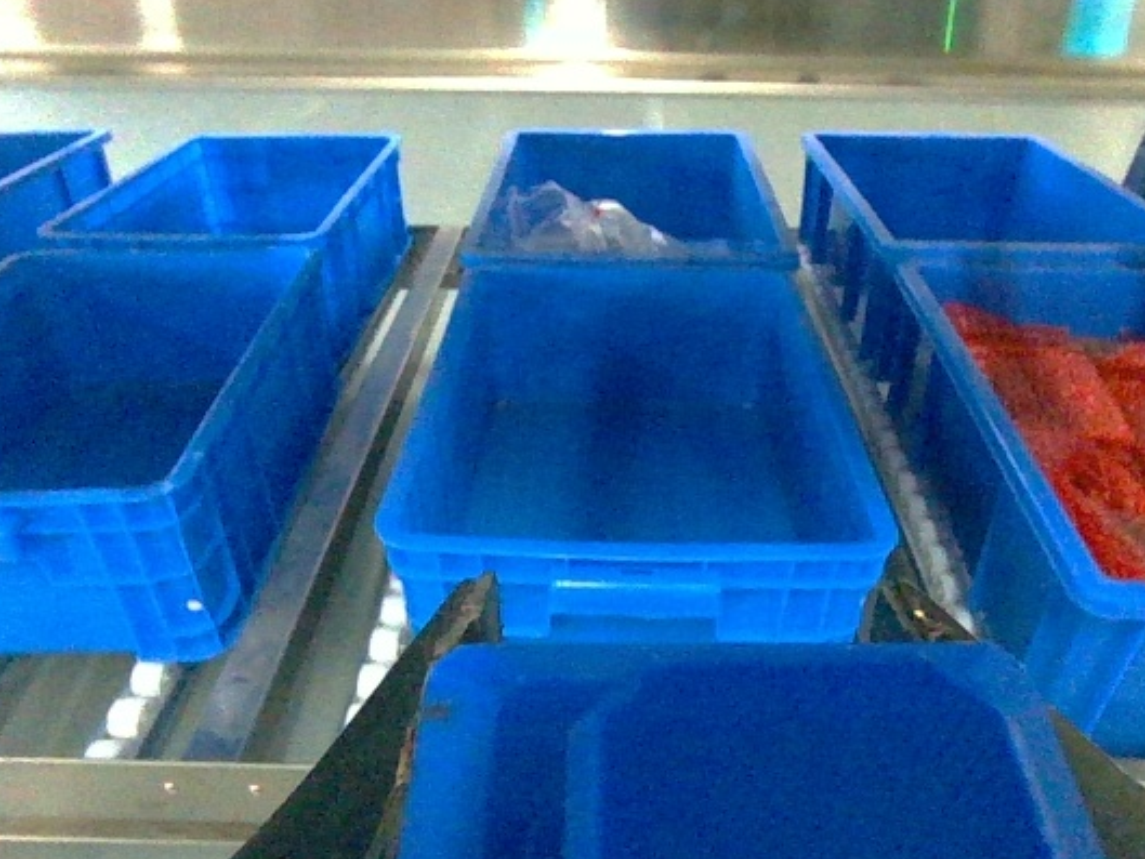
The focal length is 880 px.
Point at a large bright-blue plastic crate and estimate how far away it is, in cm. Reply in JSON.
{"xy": [853, 747], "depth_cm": 6.2}
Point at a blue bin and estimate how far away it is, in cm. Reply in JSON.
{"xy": [704, 195], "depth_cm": 128.5}
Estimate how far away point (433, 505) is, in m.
0.640
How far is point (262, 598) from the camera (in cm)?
67.3
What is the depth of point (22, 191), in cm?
106.8
